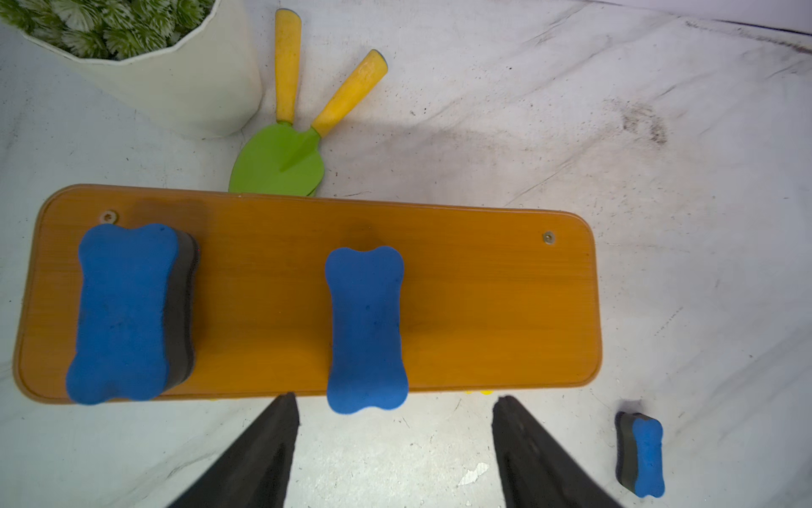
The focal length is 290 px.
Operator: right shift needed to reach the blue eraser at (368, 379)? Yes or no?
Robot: no
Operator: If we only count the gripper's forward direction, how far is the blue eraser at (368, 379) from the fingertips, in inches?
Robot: roughly 1 in
